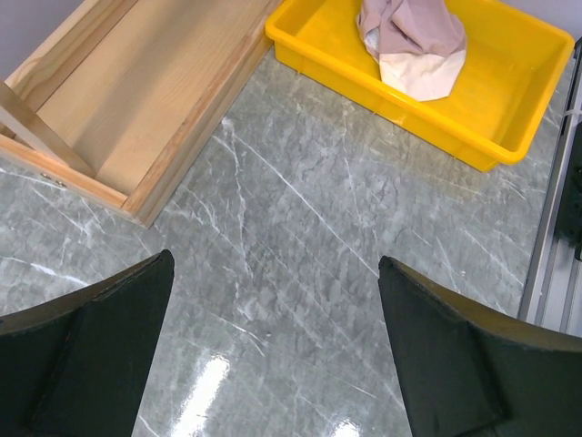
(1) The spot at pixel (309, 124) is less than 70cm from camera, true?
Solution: yep
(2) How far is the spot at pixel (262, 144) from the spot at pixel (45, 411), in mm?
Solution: 430mm
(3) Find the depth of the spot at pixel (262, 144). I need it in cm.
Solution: 47.9cm
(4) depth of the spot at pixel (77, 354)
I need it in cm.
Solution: 8.3cm
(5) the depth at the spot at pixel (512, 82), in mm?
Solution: 537mm
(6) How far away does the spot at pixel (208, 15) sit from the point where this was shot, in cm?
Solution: 54.7cm
